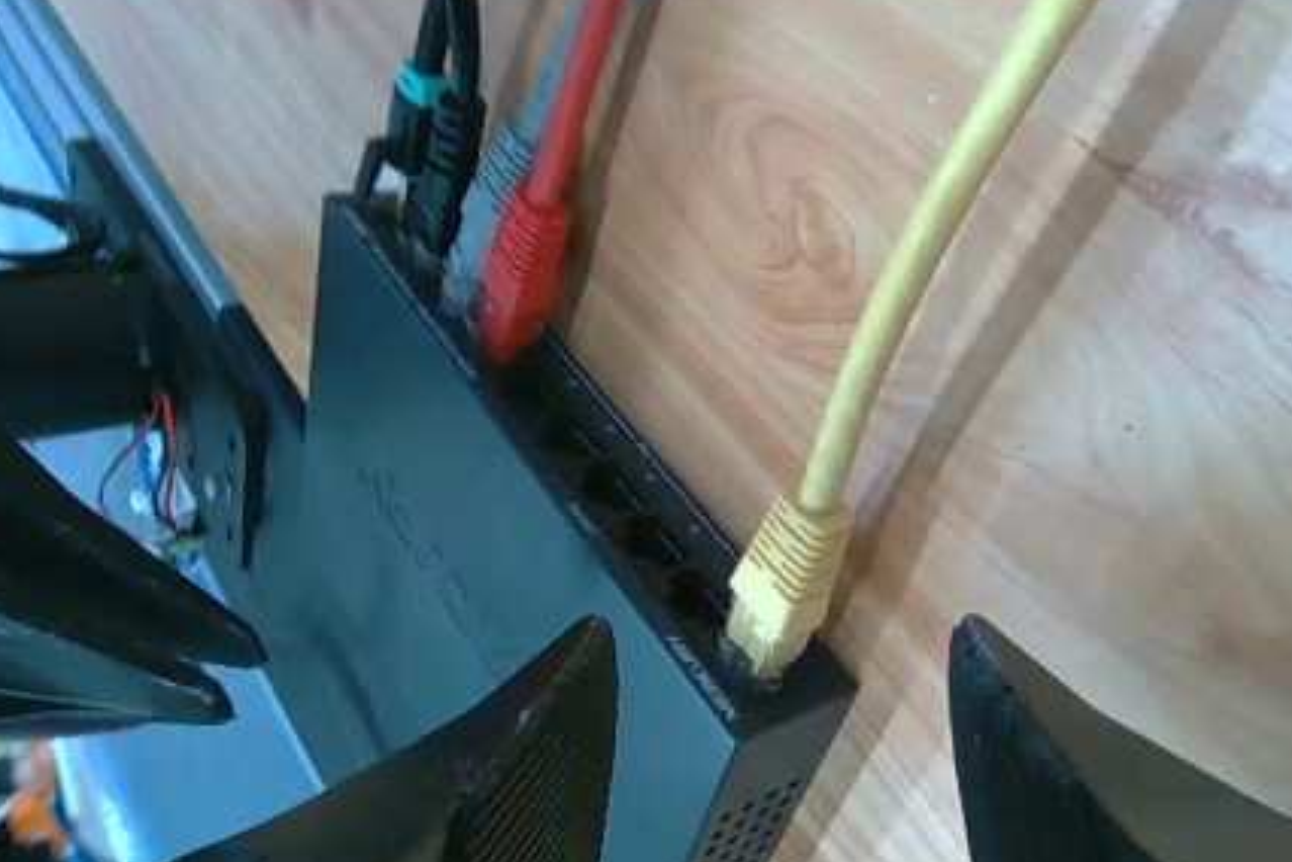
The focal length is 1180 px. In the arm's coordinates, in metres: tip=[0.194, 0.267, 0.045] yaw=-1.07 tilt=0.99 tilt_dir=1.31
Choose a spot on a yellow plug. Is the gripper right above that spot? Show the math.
Yellow plug: at (790, 569)
Going straight down, the gripper lands at: (956, 587)
Gap right in the picture ~ -0.016 m
Gap up in the picture ~ 0.003 m
Picture right, in the arm's axes = (cos(yaw), sin(yaw)) = (cos(-1.07), sin(-1.07)) = (0.480, -0.877)
Picture up, in the arm's axes = (-sin(yaw), cos(yaw)) = (0.877, 0.480)
Move = gap right * picture right + gap up * picture up = -0.016 * (0.480, -0.877) + 0.003 * (0.877, 0.480) = (-0.005, 0.015) m
Goal = tip + move = (0.194, 0.267) + (-0.005, 0.015) = (0.189, 0.282) m
Length of the move = sqrt((-0.005)**2 + 0.015**2) = 0.016 m
Lined up (within 0.02 m)? 0.016 < 0.02, so yes
